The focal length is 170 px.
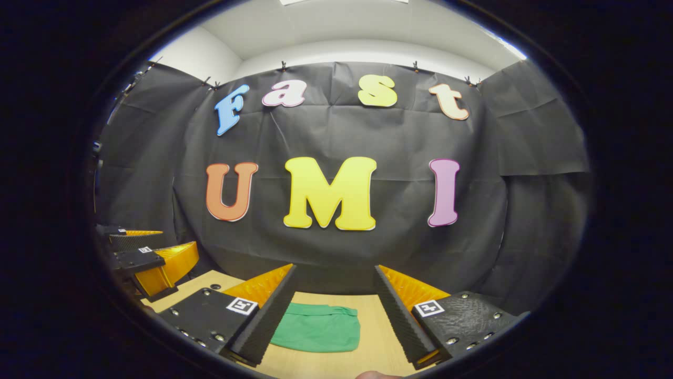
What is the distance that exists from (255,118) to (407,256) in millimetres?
982

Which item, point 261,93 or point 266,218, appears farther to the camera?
point 261,93

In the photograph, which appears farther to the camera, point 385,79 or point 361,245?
point 385,79

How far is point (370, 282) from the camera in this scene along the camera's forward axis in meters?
0.60

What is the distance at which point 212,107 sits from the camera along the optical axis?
0.69 m

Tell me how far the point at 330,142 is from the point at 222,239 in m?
0.69

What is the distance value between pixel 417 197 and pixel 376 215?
0.598 feet

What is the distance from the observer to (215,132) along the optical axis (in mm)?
681

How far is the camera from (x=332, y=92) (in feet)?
2.25

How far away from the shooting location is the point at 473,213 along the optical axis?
56.7 centimetres

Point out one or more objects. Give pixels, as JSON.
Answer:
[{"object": "shirt", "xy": [318, 329]}]

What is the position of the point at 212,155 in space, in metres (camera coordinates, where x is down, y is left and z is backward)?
(-0.226, 0.646, -0.669)

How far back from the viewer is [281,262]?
61.7 cm

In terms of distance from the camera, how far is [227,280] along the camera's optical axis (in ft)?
1.88

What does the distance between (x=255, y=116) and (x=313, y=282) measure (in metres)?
0.91

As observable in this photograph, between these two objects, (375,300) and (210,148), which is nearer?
(375,300)

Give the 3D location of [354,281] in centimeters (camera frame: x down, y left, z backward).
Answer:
(40.4, -7.0, -60.4)

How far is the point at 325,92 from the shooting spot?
2.269ft
